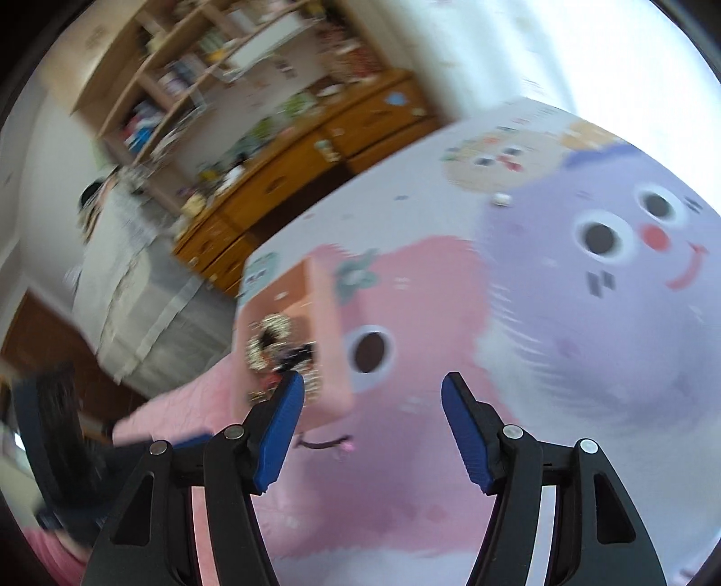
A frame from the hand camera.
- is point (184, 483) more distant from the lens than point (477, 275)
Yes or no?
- No.
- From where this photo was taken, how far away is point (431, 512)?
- 6.4 inches.
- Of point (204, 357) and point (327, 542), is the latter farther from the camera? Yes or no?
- No.
